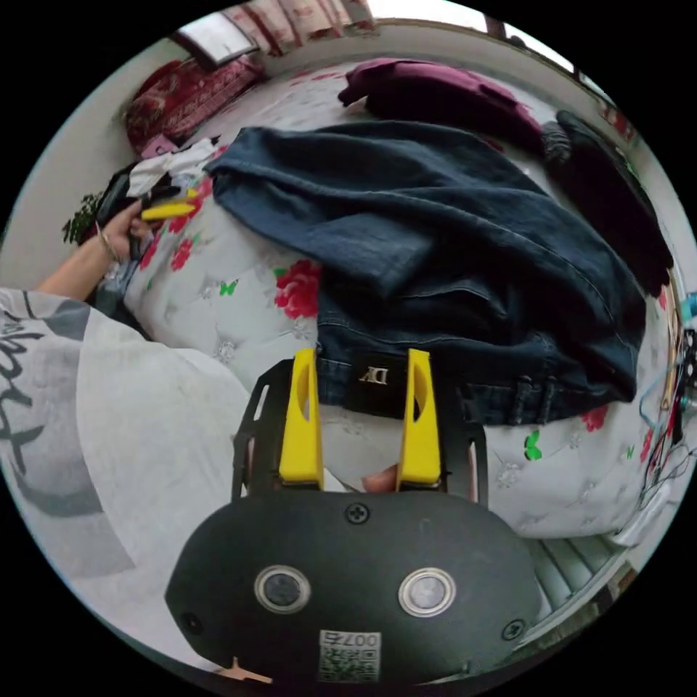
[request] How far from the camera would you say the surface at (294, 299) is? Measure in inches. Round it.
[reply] 9
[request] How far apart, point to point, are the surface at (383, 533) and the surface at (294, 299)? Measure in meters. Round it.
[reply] 0.23
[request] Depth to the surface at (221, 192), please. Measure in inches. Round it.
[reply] 12
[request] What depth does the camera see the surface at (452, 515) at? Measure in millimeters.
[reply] 41
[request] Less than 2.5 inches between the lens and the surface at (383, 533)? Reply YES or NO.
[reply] YES.
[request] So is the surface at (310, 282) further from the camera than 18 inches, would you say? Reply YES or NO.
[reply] NO.
